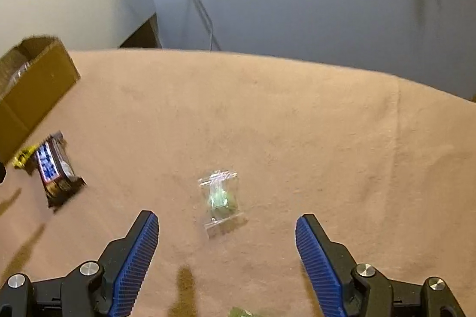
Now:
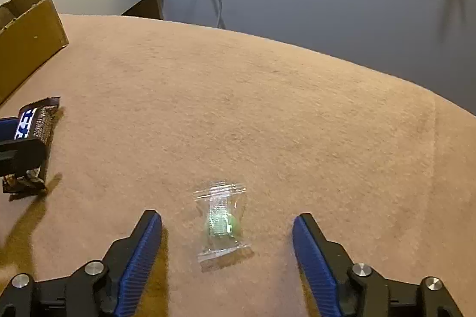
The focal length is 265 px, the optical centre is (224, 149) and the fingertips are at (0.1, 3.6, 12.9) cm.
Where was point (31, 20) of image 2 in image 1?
[46, 61]
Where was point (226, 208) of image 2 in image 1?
[223, 188]
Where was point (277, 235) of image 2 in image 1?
[264, 205]
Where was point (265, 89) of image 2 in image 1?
[248, 98]
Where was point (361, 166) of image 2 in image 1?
[330, 147]
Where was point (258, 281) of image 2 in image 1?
[252, 241]
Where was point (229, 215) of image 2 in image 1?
[225, 192]
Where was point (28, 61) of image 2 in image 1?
[48, 97]
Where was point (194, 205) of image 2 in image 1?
[199, 191]
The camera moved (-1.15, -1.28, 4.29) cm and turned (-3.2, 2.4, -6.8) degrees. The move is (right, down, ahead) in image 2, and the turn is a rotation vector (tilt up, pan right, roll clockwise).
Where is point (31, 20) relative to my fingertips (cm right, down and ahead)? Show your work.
Same point in image 1: (46, 61)
Lens distortion: too large to triangulate
Depth by eye ≈ 18.5 cm
Right of the camera ≈ -19.0 cm
Down from the camera ≈ -12.6 cm
Offset = (right, down, depth) − fingertips = (-19.0, -12.6, 18.5) − (0.1, 3.6, 12.9) = (-19.1, -16.2, 5.6) cm
Between the fingers? no
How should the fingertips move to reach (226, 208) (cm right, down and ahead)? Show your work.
Same point in image 1: (223, 188)
Lens distortion: small
Without the rotation = (223, 188) rotated by (3.2, -2.4, 6.8) degrees = (208, 172)
Parallax in y = 172 − 208 = -36 px
Pixels from centre = 172 − 149 = 23 px
Depth = (focal length × move down − pixels from centre × move ahead) ÷ parallax = (265 × (-1.28) − 23 × 4.29) ÷ (-36) = (-339.2 − 98.67) ÷ (-36) = -437.87 ÷ (-36) = 12.2 cm
Right of the camera = (x − centre x) × depth ÷ focal length = (226 − 224) × 12.2 ÷ 265 = 0.1 cm
Down from the camera = (y − centre y) × depth ÷ focal length = (208 − 149) × 12.2 ÷ 265 = 2.7 cm
Offset = (right, down, depth) − fingertips = (0.1, 2.7, 12.2) − (0.1, 3.6, 12.9) = (0.0, -0.9, -0.7) cm
Between the fingers? maybe
